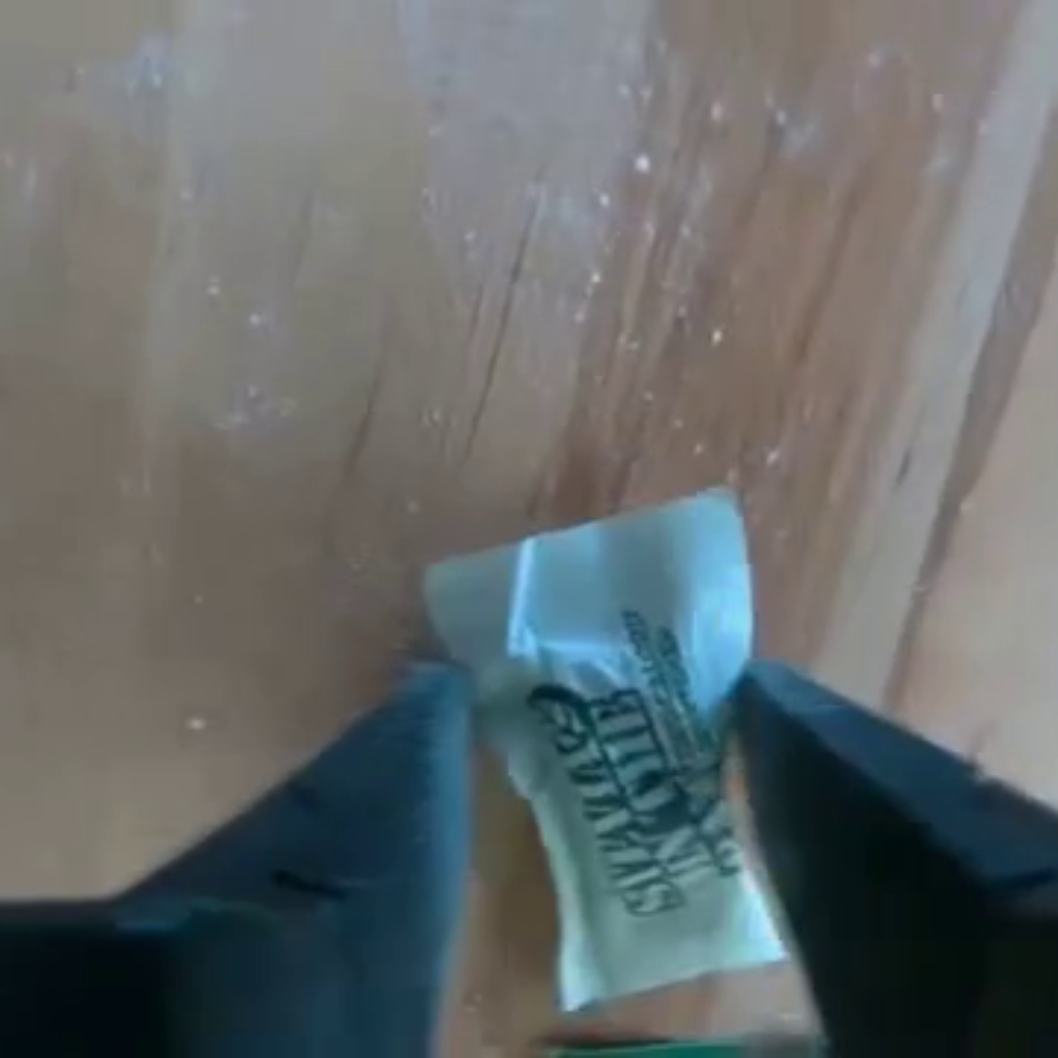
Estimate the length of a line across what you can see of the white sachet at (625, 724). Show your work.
Actual size ~ 5.0 cm
Opposite edges: (576, 530), (690, 977)
Size in pixels = sqrt((690 - 576)**2 + (977 - 530)**2) = 461 px
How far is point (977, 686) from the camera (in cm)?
11.2
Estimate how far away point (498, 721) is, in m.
0.097
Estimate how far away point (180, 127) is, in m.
0.089
